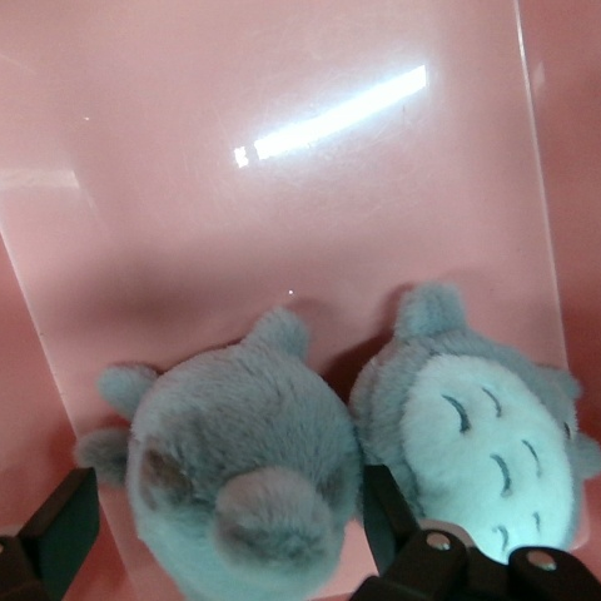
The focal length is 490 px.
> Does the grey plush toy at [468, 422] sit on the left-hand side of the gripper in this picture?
no
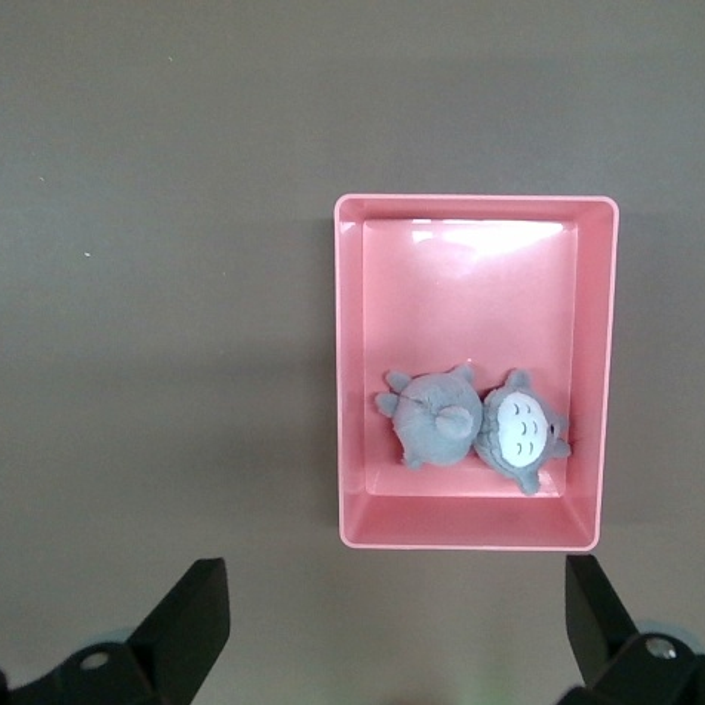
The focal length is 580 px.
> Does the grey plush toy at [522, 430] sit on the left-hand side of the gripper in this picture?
no
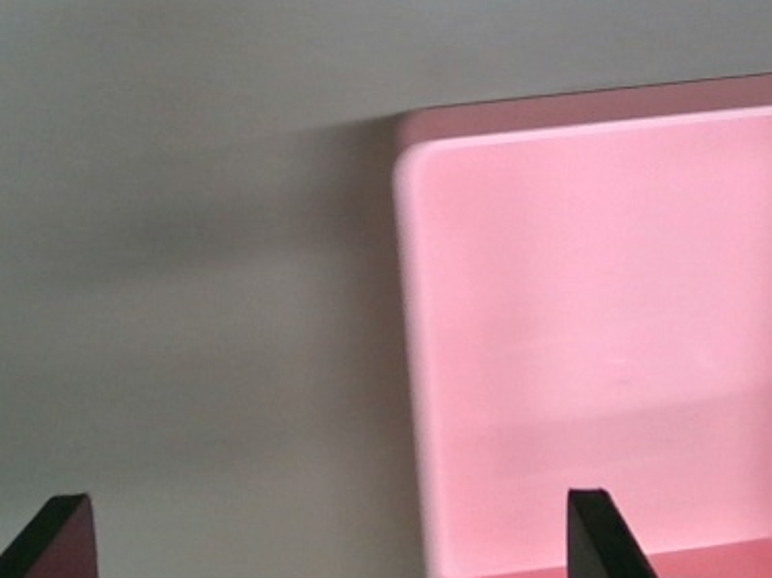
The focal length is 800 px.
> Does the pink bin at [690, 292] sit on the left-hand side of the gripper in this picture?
no
